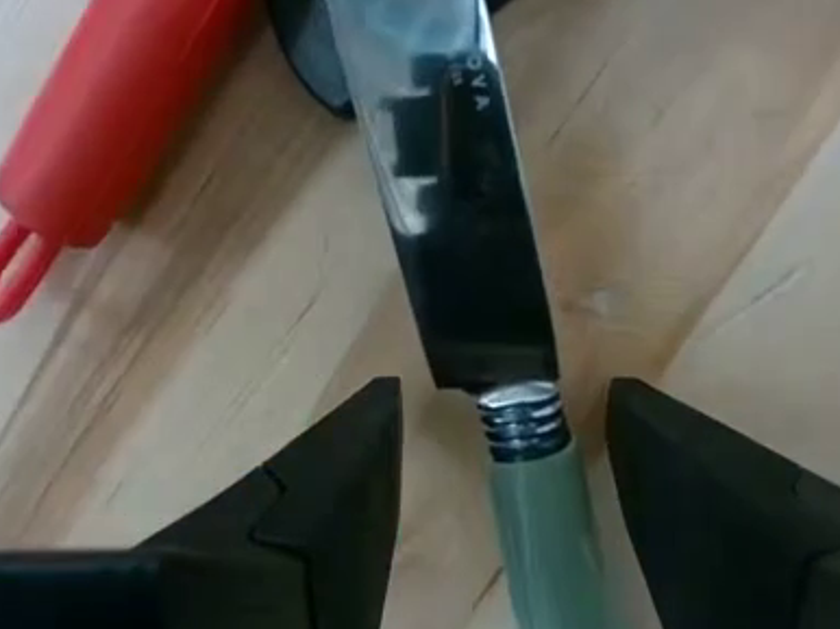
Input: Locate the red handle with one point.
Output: (144, 72)
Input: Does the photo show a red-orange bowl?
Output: Nope
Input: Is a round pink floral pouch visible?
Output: Nope
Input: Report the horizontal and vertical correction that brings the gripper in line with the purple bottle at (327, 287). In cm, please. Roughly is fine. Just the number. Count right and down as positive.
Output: Not visible
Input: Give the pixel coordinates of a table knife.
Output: (460, 214)
